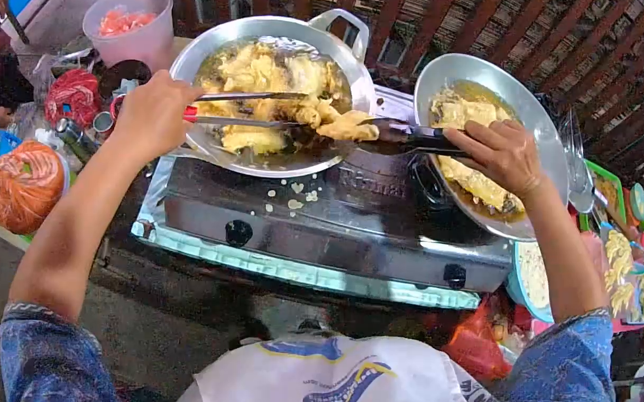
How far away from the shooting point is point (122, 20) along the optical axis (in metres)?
0.841

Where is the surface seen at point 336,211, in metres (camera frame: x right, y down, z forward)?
(0.025, 0.017, 0.543)

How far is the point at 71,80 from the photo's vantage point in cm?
76.6

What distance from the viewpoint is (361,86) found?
0.528m

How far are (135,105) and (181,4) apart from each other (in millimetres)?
1160

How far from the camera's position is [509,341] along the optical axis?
655 millimetres

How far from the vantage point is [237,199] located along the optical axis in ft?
1.703

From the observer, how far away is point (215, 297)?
117.9 centimetres

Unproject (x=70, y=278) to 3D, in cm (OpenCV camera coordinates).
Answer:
(-21.3, 7.4, 21.5)

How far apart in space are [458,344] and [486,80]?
1.981 feet

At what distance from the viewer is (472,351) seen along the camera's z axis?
2.216 feet

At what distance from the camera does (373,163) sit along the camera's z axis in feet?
1.922

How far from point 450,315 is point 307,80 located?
0.623 m

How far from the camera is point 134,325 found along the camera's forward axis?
106.5cm

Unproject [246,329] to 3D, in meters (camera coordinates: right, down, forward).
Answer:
(-0.279, 0.509, 1.178)

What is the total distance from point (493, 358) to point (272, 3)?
1.451 meters
